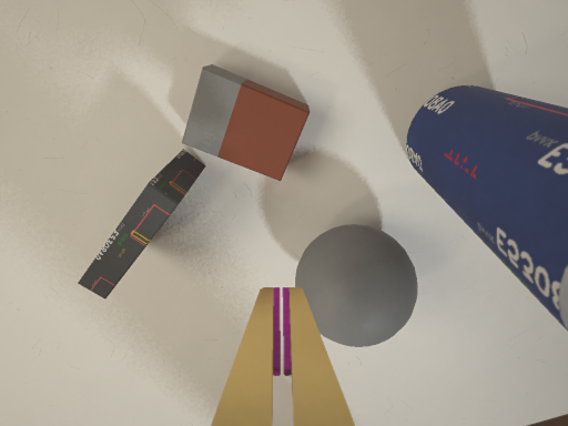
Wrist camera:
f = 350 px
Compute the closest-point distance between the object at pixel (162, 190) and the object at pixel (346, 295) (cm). 7.0
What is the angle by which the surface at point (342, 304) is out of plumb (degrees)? 65
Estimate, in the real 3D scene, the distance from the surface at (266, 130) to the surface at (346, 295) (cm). 8.8
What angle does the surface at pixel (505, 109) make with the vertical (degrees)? 0
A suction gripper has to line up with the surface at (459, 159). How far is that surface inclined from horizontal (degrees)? 90
